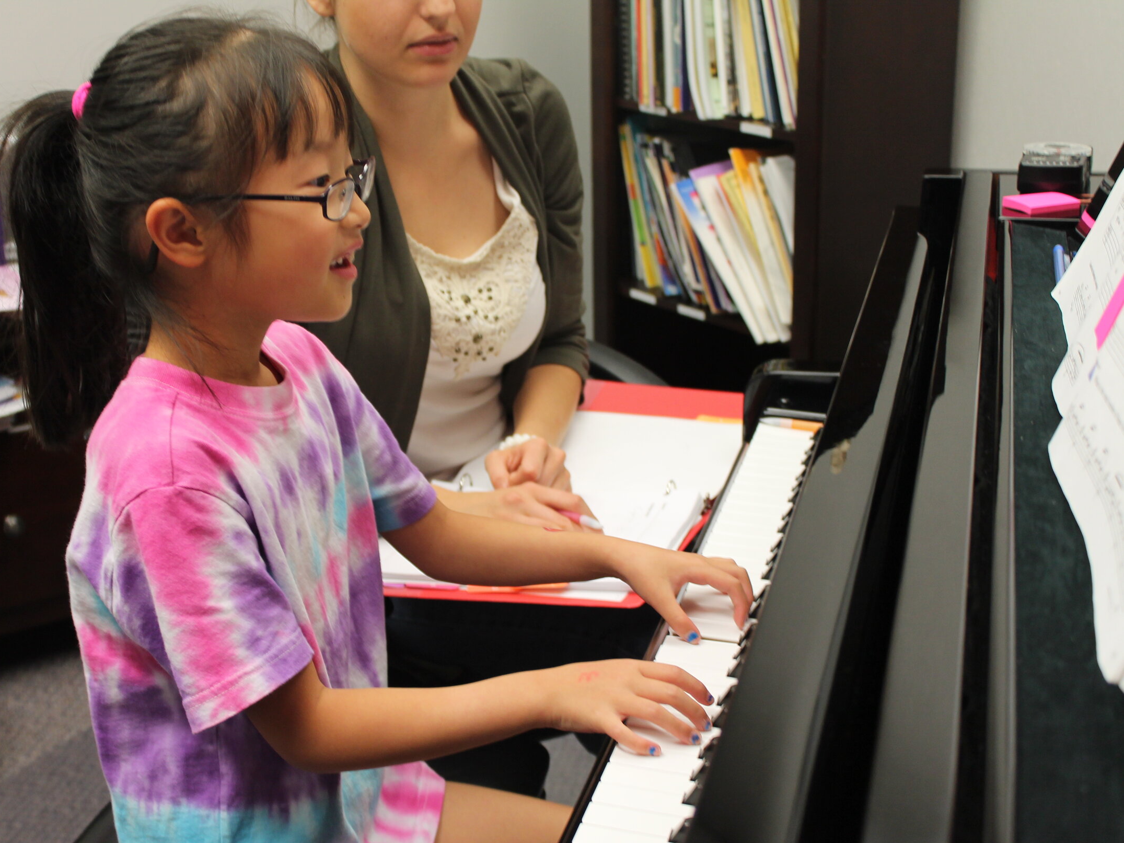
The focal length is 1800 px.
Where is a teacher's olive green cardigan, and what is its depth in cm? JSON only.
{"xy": [395, 276], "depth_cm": 153.0}
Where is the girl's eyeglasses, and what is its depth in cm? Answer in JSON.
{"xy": [331, 195], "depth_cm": 113.6}
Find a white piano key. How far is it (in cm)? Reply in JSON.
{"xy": [623, 841], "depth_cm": 103.2}
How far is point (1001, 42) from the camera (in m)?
1.90
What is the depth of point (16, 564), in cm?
211.1
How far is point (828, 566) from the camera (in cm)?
101.1
